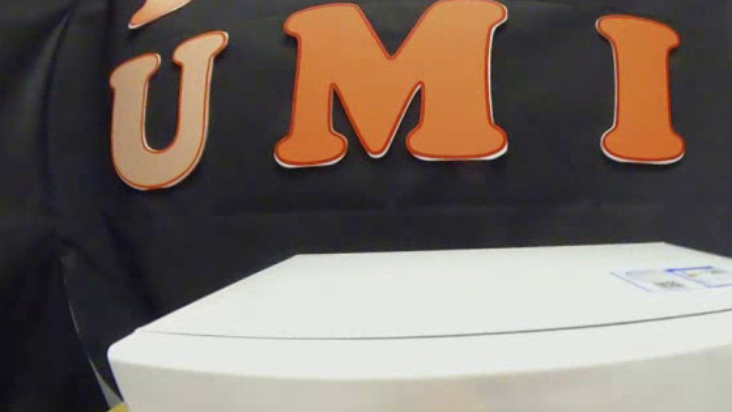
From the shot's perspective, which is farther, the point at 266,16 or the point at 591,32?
the point at 266,16

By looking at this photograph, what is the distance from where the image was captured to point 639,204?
52.4 centimetres

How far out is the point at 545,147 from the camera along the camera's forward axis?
557mm

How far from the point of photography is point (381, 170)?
614mm

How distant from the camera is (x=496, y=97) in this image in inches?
22.54

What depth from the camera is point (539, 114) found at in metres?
0.56

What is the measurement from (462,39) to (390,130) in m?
0.19

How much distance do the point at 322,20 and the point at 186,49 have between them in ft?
0.92

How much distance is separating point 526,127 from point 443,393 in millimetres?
522

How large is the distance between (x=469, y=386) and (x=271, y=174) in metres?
0.58

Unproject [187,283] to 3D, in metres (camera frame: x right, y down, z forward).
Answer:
(-0.337, 0.142, 0.711)

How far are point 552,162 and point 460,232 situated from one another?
6.93 inches

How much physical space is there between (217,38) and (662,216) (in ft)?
2.74

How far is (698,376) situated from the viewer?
0.350ft

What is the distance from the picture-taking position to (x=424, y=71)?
0.60 metres

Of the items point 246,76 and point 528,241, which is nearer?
point 528,241

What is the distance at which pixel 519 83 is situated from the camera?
1.853ft

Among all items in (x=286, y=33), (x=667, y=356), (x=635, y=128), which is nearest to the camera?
(x=667, y=356)

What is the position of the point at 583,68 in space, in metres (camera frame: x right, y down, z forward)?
(0.308, -0.249, 0.542)

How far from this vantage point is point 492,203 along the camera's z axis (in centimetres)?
57.1

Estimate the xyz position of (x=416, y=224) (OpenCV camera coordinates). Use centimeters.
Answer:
(7.2, 3.0, 59.9)

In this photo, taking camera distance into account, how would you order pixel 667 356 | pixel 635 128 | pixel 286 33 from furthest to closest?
1. pixel 286 33
2. pixel 635 128
3. pixel 667 356
